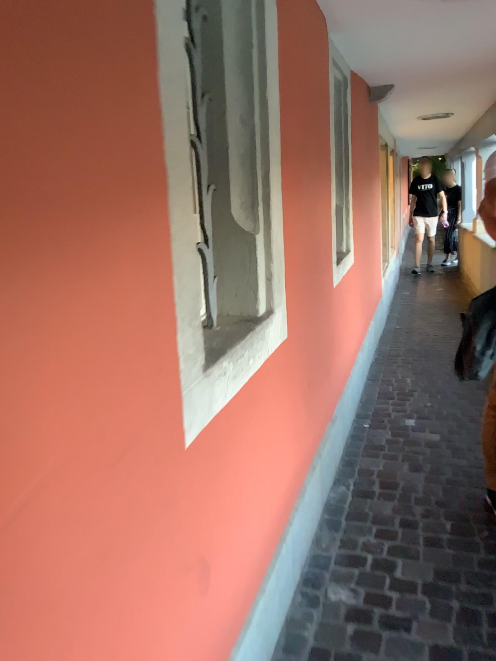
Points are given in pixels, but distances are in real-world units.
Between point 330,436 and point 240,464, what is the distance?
1367mm

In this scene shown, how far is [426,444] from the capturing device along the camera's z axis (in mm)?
2918

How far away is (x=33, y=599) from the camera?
67cm

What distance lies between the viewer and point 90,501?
30.5 inches

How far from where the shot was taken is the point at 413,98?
13.9 ft

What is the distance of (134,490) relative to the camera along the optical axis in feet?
2.94

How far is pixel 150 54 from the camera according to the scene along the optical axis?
0.90 metres

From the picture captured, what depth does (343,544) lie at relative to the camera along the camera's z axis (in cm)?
214

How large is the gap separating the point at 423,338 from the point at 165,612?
4.28 metres

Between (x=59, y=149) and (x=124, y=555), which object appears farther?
(x=124, y=555)

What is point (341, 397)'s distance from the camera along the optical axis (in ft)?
10.0

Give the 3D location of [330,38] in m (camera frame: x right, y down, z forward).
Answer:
(0.40, -1.37, 2.64)

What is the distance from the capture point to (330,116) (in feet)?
10.2

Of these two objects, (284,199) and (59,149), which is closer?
(59,149)

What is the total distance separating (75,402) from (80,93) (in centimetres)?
41

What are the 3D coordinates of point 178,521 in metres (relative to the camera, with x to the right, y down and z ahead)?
(-0.13, 0.39, 1.07)

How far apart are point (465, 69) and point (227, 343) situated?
9.68 ft

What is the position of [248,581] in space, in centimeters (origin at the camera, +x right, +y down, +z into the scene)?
(0, 70, 150)

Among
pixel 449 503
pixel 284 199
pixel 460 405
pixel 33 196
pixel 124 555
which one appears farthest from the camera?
pixel 460 405

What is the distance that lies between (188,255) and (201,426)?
1.25 feet

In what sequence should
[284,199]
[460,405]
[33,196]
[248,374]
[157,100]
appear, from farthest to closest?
[460,405] > [284,199] > [248,374] > [157,100] > [33,196]

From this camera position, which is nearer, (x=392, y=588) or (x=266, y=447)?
(x=266, y=447)

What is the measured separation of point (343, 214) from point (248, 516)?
2284 mm
